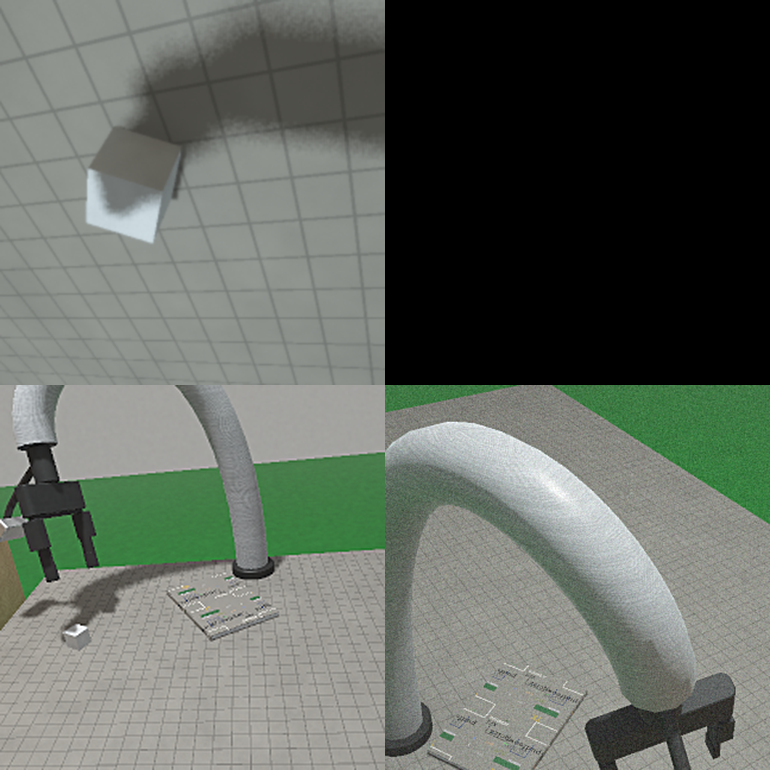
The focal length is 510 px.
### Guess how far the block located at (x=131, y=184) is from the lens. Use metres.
0.200 meters

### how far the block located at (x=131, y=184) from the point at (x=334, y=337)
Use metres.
0.152 meters

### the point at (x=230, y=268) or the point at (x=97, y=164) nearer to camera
The point at (x=97, y=164)

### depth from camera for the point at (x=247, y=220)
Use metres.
0.237 meters

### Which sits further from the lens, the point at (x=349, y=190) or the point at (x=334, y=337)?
The point at (x=334, y=337)

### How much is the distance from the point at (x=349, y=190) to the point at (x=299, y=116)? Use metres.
0.039 meters

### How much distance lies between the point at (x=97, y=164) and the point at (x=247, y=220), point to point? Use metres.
0.075 meters

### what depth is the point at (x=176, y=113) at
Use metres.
0.211 meters

